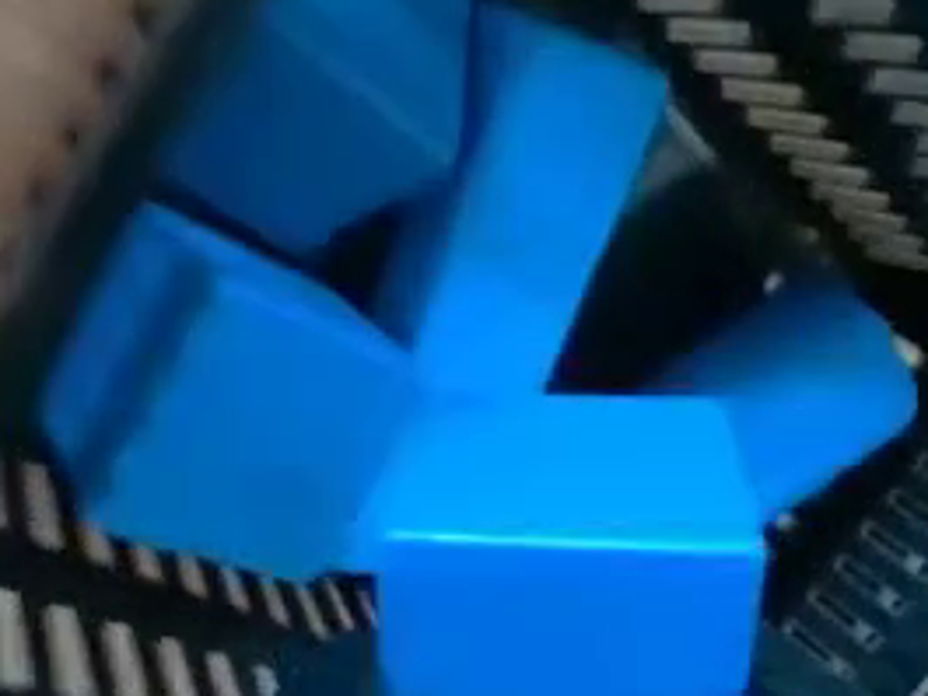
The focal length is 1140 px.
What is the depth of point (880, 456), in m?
0.191
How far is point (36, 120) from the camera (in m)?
0.127
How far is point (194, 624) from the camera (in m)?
0.125
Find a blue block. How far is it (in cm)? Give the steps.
Position in the image: (572, 547)
Edges: (384, 608), (756, 616)
Span in pixels = sqrt((756 - 384)^2 + (616 - 608)^2) = 372 px
Real span: about 2.9 cm
Distance from the camera = focal length * real span / span in pixels = 1140 * 2.9 / 372 = 8.9 cm
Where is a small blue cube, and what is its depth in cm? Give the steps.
Position in the image: (800, 368)
Edges: (742, 319), (847, 467)
Span in pixels = sqrt((847 - 742)^2 + (467 - 319)^2) = 181 px
Real span: about 2.7 cm
Distance from the camera = focal length * real span / span in pixels = 1140 * 2.7 / 181 = 17.0 cm
